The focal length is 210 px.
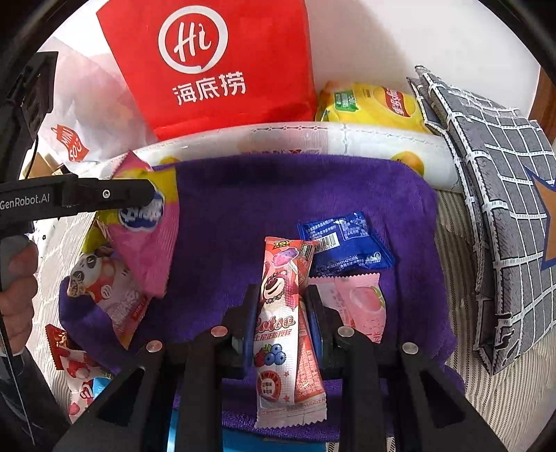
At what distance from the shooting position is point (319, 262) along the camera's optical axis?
0.146 m

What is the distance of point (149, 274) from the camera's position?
13.0 cm

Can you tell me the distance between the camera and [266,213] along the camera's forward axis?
18.6 centimetres

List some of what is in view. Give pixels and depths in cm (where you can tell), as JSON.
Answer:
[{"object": "panda packet", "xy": [104, 288], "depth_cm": 12.1}, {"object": "clear roll", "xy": [312, 139]}, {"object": "white plastic bag", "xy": [80, 104]}, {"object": "long pink Lotso snack bar", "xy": [281, 313], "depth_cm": 9.1}, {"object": "yellow chips bag", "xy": [371, 104], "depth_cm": 20.5}, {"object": "blue packet", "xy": [344, 243], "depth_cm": 14.8}]

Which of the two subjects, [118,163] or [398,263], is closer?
[398,263]

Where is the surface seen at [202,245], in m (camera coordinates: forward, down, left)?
(0.181, 0.008, 0.071)

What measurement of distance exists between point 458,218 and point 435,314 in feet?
0.440

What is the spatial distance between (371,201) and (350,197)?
0.018 metres

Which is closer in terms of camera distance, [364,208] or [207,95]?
[364,208]

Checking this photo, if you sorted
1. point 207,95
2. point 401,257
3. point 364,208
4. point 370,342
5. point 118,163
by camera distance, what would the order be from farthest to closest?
point 118,163 → point 207,95 → point 364,208 → point 401,257 → point 370,342

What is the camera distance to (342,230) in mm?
153

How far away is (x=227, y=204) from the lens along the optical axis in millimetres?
199

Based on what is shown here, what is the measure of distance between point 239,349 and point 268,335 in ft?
0.060

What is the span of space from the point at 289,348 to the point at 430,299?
0.092 m

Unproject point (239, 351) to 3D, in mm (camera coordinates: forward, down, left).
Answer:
(71, 43, 16)

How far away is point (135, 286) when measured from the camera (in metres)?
0.141

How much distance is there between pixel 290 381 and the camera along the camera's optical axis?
0.071m

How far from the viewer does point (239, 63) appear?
15.4 centimetres
